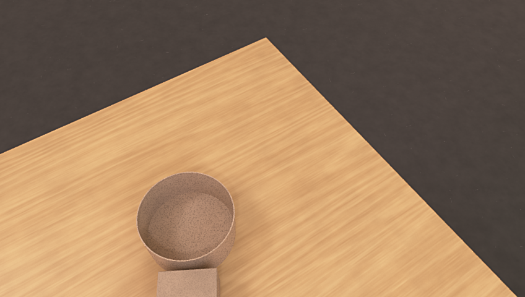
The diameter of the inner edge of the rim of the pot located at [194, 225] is 0.121 metres.
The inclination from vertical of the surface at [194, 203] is 90°.
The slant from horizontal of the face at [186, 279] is 0°.
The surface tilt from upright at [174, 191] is 1°.
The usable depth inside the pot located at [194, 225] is 0.055 metres.
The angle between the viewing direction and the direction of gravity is 34°.
